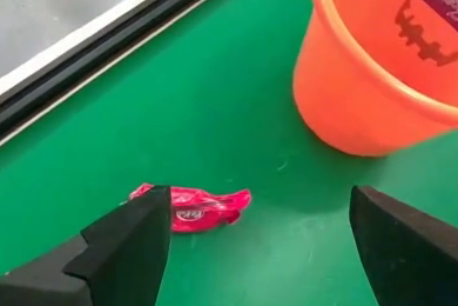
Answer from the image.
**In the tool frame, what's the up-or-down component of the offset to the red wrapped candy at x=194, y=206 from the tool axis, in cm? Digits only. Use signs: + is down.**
+8.4

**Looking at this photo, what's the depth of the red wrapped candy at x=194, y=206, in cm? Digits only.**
27.3

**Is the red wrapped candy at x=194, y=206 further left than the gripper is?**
Yes

